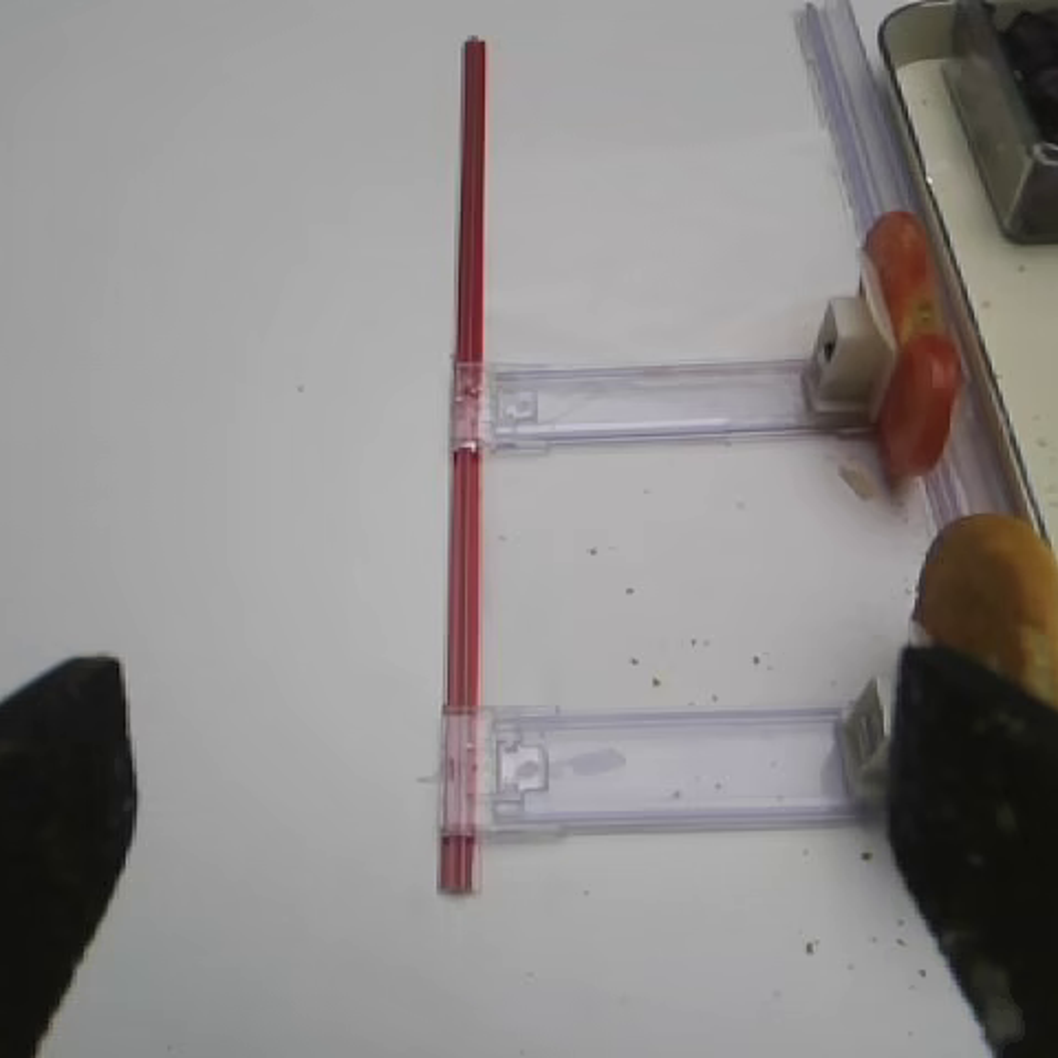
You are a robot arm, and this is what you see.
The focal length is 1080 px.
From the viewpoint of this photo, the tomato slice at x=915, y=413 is 0.344 metres away.
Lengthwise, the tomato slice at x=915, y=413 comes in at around 0.049 metres.
